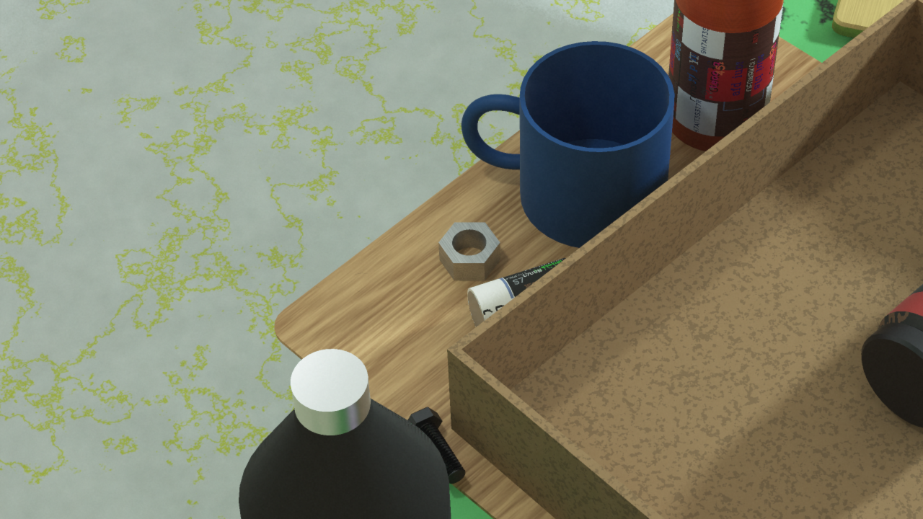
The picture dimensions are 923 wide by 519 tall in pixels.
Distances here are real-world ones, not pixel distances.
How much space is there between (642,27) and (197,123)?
553 millimetres

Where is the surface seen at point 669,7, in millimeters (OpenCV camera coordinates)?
(256, -311, 2428)

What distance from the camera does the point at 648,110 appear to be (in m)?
1.209

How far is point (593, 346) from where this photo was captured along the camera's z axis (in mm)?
1149

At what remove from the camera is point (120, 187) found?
2262mm

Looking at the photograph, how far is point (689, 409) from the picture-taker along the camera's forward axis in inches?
44.06

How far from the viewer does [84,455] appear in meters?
2.027

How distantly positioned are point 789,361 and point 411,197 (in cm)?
113.7

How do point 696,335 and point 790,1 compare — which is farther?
point 790,1

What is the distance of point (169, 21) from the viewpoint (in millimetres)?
2437

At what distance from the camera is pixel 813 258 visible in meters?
1.187

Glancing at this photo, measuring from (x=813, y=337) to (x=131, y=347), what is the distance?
1.116 m

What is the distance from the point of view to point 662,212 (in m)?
1.140

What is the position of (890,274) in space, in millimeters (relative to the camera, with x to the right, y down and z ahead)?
(257, 9, 1178)

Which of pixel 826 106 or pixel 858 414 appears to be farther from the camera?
pixel 826 106

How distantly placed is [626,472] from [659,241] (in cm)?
14.7

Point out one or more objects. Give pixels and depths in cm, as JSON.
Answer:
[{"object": "nut", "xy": [466, 239], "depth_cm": 119.8}, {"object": "mug", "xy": [586, 114], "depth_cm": 123.6}]

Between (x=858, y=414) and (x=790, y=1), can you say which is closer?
(x=858, y=414)
